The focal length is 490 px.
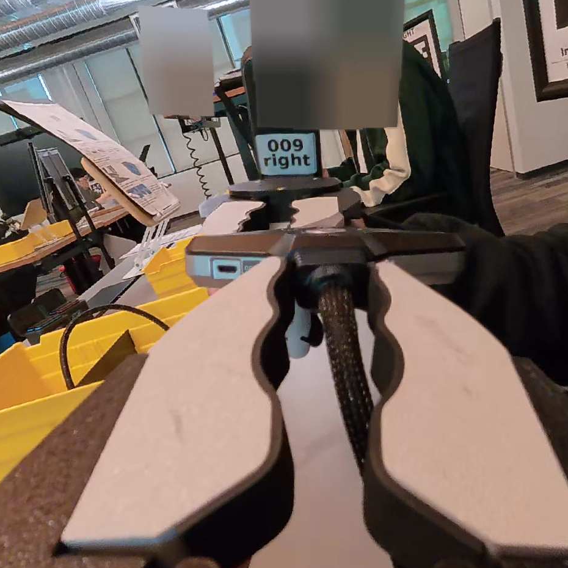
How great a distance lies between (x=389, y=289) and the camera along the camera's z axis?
0.111m

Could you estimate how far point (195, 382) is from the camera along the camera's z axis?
3.46 inches

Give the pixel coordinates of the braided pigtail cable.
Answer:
[345,365]

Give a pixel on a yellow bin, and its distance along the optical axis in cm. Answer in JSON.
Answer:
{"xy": [10, 416], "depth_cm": 44.8}

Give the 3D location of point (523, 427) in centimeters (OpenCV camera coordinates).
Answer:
(3.9, 2.3, 7.4)

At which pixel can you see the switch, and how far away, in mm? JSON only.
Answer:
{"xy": [324, 248], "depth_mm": 141}

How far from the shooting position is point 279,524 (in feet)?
0.240

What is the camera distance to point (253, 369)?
0.293ft

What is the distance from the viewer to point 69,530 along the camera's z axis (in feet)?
0.213

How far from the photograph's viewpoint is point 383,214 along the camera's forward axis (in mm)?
1145

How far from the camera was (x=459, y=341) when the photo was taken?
0.306 feet

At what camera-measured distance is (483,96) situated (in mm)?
1169
